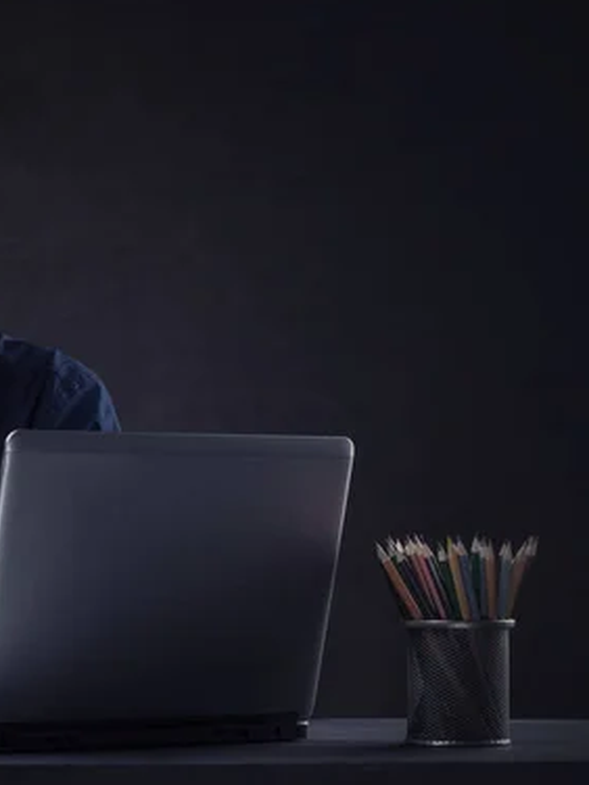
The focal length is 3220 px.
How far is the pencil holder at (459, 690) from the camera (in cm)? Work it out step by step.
Edge pixels: (459, 621), (459, 745)
True size ≈ 10.4 cm
Size in the image = 745 − 621 = 124 px
Distance from the camera = focal length × true size / size in the image = 3220 × 10.4 / 124 = 270.1 cm
